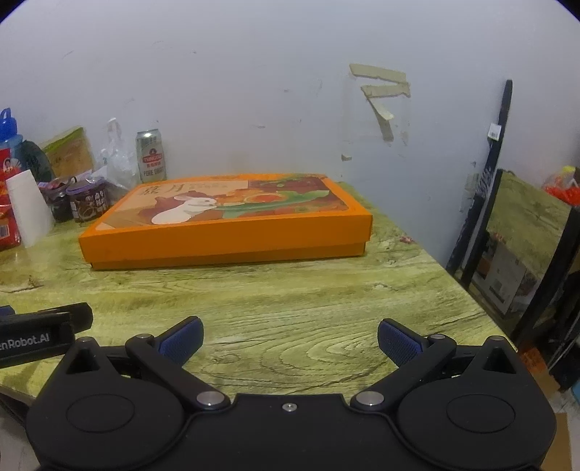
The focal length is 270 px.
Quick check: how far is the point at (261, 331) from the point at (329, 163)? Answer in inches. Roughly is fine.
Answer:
22 inches
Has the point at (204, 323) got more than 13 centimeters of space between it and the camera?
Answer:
Yes
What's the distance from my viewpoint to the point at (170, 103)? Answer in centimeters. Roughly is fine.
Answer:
54 centimeters
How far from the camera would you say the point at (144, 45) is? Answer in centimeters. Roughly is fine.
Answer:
44 centimeters
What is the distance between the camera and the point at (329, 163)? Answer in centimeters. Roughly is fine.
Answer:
68 centimeters
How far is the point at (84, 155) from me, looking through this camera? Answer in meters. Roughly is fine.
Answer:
0.54 meters
